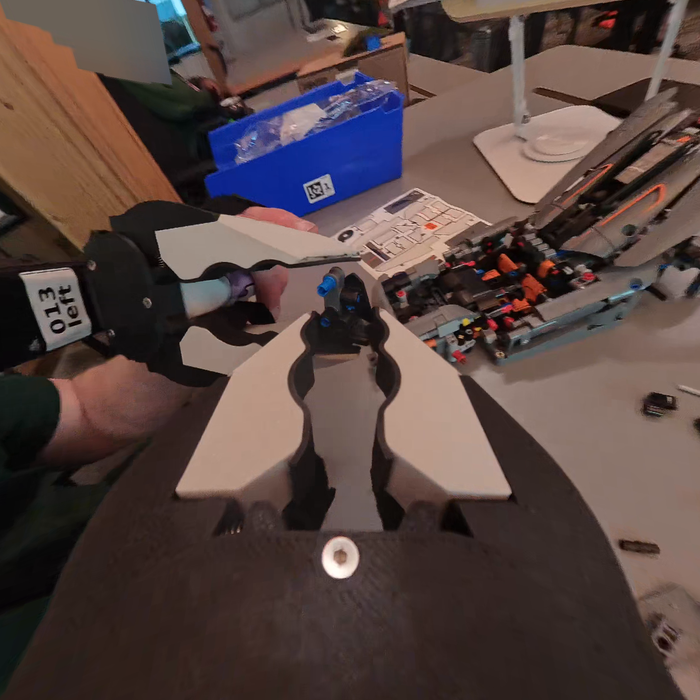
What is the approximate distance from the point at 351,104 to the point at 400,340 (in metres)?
0.434

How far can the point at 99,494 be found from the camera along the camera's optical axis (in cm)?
32.4

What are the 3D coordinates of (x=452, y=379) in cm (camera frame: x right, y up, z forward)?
(3.0, -0.9, 9.3)

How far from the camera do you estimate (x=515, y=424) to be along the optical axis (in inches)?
3.14

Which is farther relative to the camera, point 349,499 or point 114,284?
point 349,499

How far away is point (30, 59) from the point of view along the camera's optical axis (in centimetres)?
40.1

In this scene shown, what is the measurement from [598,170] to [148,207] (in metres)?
0.308

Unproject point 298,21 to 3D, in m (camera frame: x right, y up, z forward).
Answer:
(-0.781, 4.968, 4.558)

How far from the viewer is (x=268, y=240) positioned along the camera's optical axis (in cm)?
13.2

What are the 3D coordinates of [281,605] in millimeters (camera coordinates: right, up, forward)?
(-10, -36, 45)

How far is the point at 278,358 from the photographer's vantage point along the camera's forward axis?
10.0 centimetres

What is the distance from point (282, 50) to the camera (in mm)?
1724

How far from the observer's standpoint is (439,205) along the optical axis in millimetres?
409

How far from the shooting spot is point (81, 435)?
0.332 meters

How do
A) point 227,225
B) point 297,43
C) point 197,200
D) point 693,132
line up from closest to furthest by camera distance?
point 227,225
point 693,132
point 197,200
point 297,43

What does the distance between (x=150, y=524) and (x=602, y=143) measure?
0.366 meters

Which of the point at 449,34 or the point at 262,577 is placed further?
the point at 449,34

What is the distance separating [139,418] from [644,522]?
42.1cm

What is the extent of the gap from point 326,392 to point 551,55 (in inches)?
32.53

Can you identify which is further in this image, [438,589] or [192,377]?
[192,377]

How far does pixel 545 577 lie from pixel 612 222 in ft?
0.850

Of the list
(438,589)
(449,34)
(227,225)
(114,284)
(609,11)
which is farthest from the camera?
(449,34)

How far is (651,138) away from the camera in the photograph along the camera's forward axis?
218 millimetres
